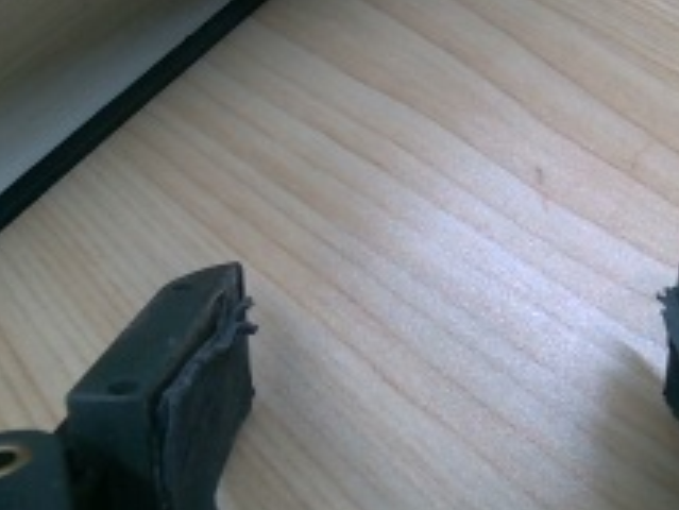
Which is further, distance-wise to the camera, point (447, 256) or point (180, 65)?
point (180, 65)

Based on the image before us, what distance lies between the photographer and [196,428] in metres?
0.073

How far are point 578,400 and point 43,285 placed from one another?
90 mm

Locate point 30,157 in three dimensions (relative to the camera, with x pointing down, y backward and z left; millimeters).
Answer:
(-18, -131, 56)

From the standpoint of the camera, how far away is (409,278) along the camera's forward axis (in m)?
0.117

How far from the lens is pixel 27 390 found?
112mm

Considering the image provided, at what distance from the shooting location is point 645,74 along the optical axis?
0.136m

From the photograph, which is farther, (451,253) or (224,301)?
(451,253)

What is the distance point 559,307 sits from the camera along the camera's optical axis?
0.366 ft

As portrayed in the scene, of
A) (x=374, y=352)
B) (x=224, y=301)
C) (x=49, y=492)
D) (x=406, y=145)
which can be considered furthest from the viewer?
(x=406, y=145)

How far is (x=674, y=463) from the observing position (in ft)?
0.319

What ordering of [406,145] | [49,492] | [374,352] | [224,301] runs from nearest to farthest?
[49,492]
[224,301]
[374,352]
[406,145]

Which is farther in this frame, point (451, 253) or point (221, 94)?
point (221, 94)

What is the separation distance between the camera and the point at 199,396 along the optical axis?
0.074 metres

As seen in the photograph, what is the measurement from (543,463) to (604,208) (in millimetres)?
48

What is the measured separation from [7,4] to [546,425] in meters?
0.106

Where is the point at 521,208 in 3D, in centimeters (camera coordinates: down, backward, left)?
(-0.8, -12.2, -3.3)

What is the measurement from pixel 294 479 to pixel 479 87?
83mm

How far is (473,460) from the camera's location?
10.0 centimetres

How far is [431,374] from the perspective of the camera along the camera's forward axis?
0.353 feet

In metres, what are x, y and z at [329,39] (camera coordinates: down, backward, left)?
(-0.045, -0.147, 0.002)
